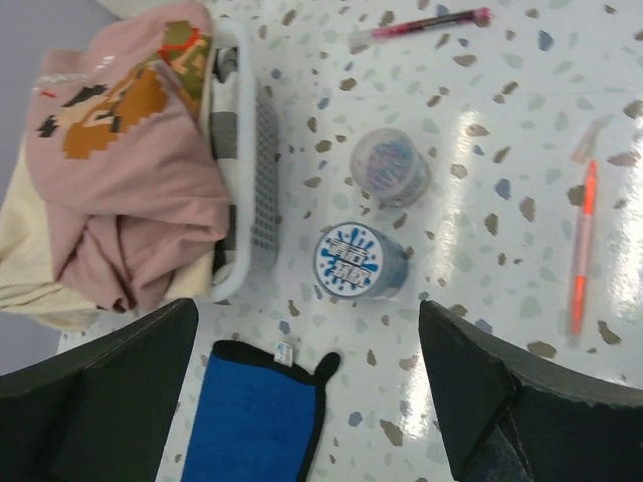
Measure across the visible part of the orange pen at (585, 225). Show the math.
True size ≈ 13.9 cm
Edge pixels: (575, 335), (591, 161)
Apparent size = √((591 - 575)² + (335 - 161)²) = 175 px
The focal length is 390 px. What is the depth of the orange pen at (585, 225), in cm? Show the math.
Distance from the camera = focal length × true size / apparent size = 390 × 13.9 / 175 = 31.0 cm
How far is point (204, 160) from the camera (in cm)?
31.1
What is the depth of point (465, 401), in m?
0.10
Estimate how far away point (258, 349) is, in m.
0.42
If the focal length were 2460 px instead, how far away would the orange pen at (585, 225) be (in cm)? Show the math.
Distance from the camera = focal length × true size / apparent size = 2460 × 13.9 / 175 = 195.4 cm
